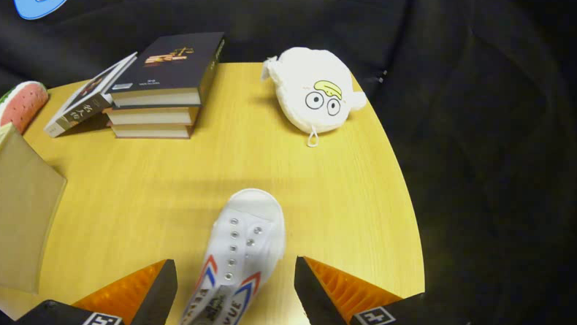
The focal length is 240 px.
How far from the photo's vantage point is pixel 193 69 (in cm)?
35.2

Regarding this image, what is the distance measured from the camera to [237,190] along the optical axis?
34.4 centimetres

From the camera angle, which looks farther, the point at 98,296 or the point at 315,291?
the point at 315,291

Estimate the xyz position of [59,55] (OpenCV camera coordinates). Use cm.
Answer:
(-79.1, -47.9, 47.7)

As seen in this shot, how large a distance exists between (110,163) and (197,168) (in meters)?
0.179

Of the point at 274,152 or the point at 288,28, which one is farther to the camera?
the point at 288,28

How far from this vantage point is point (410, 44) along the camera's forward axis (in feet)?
2.253

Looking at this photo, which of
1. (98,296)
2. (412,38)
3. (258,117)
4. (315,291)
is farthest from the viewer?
(412,38)

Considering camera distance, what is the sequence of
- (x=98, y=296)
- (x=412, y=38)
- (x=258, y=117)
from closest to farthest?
(x=98, y=296) < (x=258, y=117) < (x=412, y=38)

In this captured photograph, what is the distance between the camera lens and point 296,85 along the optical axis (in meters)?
0.380

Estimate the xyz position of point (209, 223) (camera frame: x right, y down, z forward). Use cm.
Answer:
(-10.4, 9.5, 30.4)

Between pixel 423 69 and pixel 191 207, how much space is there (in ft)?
2.765

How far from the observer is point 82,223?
26.6 cm

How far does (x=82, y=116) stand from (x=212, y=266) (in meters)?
0.412

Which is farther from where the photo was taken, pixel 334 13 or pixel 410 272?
pixel 334 13

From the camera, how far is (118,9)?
0.444 meters

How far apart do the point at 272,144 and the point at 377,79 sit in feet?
2.285

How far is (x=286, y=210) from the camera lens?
327mm

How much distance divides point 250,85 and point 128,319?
556 millimetres

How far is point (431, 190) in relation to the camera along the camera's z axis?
728 mm

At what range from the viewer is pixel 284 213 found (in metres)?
0.324

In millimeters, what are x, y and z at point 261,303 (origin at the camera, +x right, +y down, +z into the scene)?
(-23, 191, 238)

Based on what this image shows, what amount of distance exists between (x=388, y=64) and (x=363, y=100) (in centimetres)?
56.2
